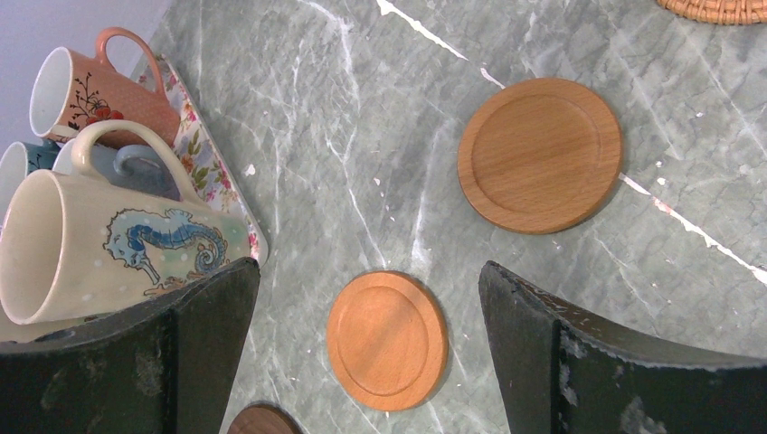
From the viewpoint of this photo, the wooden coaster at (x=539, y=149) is twenty-two centimetres away.
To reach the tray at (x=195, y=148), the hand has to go left.
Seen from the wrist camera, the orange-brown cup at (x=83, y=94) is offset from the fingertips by twenty-five centimetres to the left.
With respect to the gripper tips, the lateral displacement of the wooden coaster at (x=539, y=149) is nine centimetres to the right.
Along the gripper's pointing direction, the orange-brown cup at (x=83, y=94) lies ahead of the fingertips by twenty centimetres.
